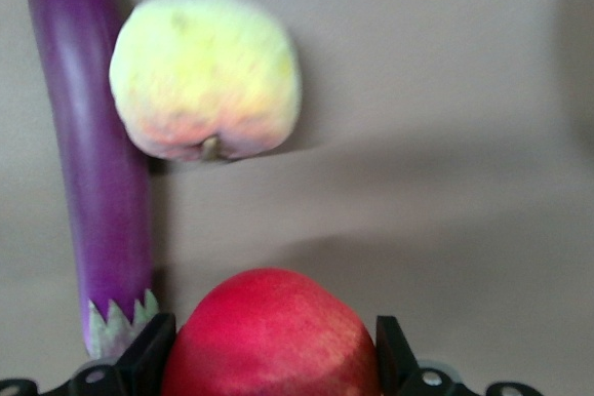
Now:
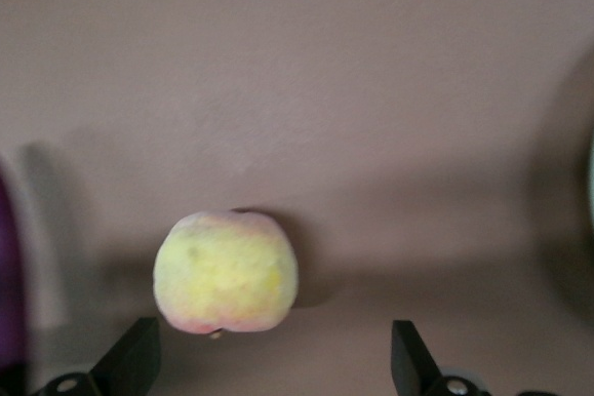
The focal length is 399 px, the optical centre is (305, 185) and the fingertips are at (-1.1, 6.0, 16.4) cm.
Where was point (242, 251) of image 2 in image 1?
[247, 23]
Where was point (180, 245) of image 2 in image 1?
[158, 14]
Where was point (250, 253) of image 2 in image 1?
[258, 28]
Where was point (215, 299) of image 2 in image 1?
[215, 81]
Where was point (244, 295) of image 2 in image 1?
[253, 79]
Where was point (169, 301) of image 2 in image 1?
[144, 92]
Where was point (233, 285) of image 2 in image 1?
[238, 63]
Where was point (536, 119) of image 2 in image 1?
out of view
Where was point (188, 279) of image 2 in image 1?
[173, 56]
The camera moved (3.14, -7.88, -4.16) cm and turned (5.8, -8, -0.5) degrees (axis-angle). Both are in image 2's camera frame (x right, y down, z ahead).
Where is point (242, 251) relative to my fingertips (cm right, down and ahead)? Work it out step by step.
In image 1: (247, 23)
Lens distortion: small
Without the rotation = (247, 23) rotated by (-5.8, 8, 0.5) degrees = (305, 69)
Disparity in y = 69 - 251 = -182 px
Pixels from centre = 69 - 185 = -116 px
Depth = (focal length * move down - pixels from centre * move ahead) / disparity = (399 * (-7.88) - (-116) * (-4.16)) / (-182) = (-3144.12 - 482.56) / (-182) = -3626.68 / (-182) = 19.9 cm
Right of the camera = (x - centre x) * depth / focal length = (242 - 305) * 19.9 / 399 = -3.1 cm
Down from the camera = (y - centre y) * depth / focal length = (251 - 185) * 19.9 / 399 = 3.3 cm
From the fingertips = (right, down, depth) - fingertips = (-3.1, 3.3, 19.9) - (-1.1, 6.0, 16.4) = (-2.0, -2.7, 3.5) cm
Would the fingertips close on that exact spot? no
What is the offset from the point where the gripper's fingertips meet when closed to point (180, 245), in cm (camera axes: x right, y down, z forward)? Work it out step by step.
In image 1: (158, 14)
Lens distortion: small
Without the rotation = (158, 14) rotated by (-5.8, 8, 0.5) degrees = (224, 65)
Disparity in y = 65 - 245 = -180 px
Pixels from centre = 65 - 185 = -120 px
Depth = (focal length * move down - pixels from centre * move ahead) / disparity = (399 * (-7.88) - (-120) * (-4.16)) / (-180) = (-3144.12 - 499.2) / (-180) = -3643.32 / (-180) = 20.2 cm
Right of the camera = (x - centre x) * depth / focal length = (180 - 305) * 20.2 / 399 = -6.3 cm
Down from the camera = (y - centre y) * depth / focal length = (245 - 185) * 20.2 / 399 = 3.0 cm
From the fingertips = (right, down, depth) - fingertips = (-6.3, 3.0, 20.2) - (-1.1, 6.0, 16.4) = (-5.2, -3.0, 3.8) cm
Would the fingertips close on that exact spot? no
